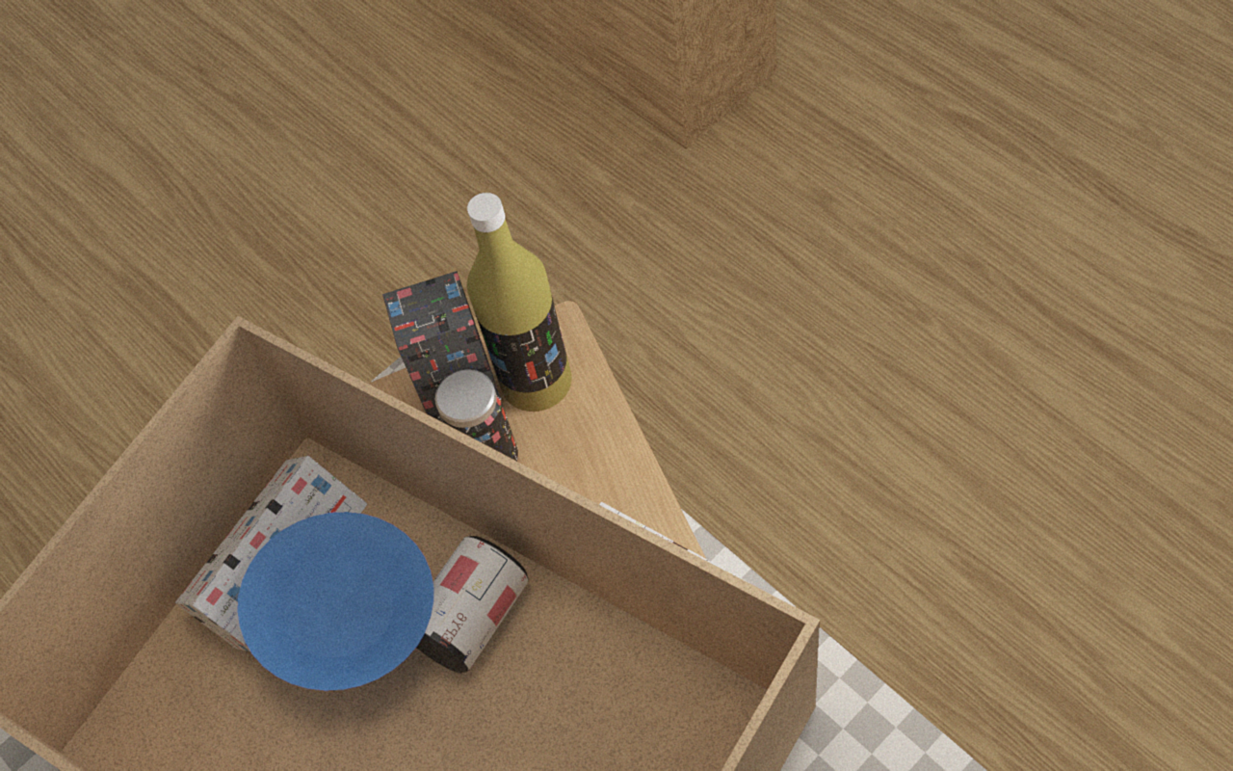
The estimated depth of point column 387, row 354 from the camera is 2.45 metres.
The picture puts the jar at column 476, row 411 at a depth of 1.37 metres.
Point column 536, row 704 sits 1.35 metres from the camera.
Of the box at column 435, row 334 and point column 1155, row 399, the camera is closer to the box at column 435, row 334.
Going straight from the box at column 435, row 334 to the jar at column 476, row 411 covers 0.08 metres.
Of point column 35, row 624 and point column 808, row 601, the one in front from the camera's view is point column 35, row 624.
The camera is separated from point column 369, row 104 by 2.73 metres.
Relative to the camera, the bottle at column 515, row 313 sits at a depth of 1.35 metres.
